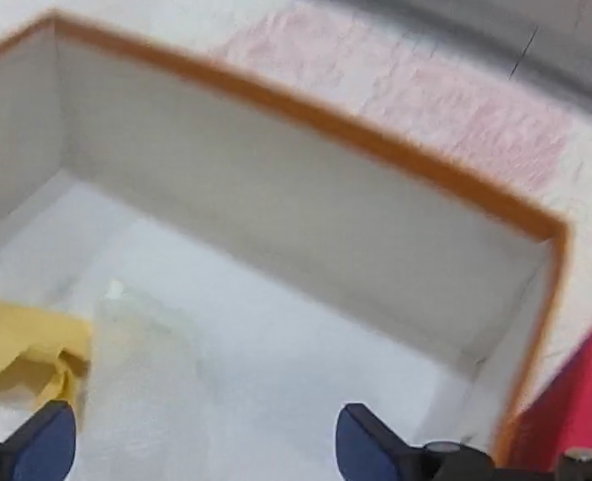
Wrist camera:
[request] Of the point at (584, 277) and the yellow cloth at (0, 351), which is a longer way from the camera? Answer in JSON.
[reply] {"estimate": "point at (584, 277)"}
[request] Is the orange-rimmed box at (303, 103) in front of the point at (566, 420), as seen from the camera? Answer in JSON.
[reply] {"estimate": false}
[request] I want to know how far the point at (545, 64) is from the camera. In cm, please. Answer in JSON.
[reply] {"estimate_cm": 142.7}
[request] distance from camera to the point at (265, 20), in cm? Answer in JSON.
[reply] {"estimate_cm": 54.4}
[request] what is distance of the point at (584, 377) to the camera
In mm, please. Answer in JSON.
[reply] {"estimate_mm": 191}
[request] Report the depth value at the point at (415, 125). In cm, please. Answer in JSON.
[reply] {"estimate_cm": 46.4}
